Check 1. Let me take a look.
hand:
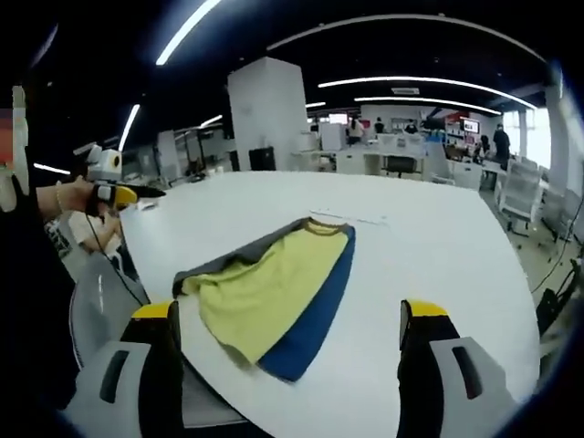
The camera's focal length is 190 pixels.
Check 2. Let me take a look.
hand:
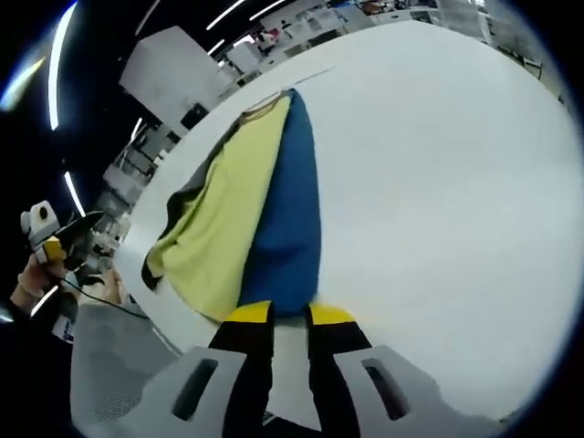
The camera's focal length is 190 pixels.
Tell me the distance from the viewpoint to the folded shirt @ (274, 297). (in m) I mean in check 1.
approx. 0.33 m
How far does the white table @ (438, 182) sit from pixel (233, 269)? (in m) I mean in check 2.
approx. 0.18 m
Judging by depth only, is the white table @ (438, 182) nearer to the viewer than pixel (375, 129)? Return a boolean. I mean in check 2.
true
